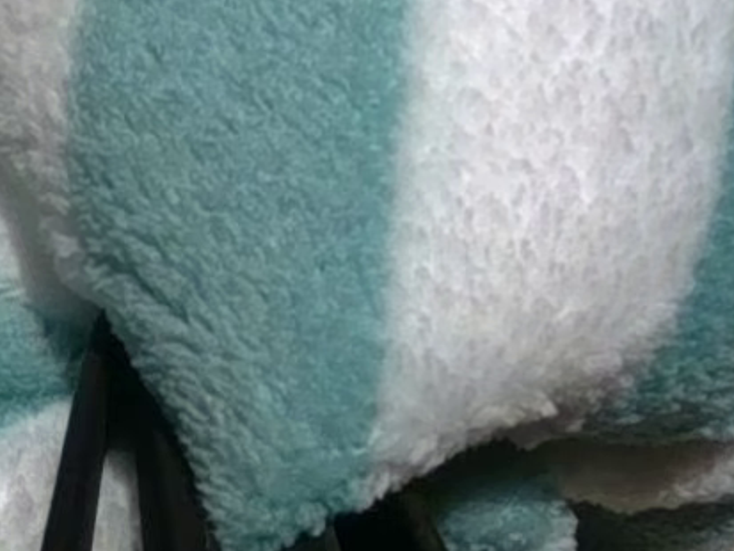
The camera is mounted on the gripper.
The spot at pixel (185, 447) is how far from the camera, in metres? 0.106
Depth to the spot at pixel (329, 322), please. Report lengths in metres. 0.100
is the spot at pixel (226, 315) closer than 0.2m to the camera Yes
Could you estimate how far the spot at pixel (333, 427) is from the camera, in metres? 0.103
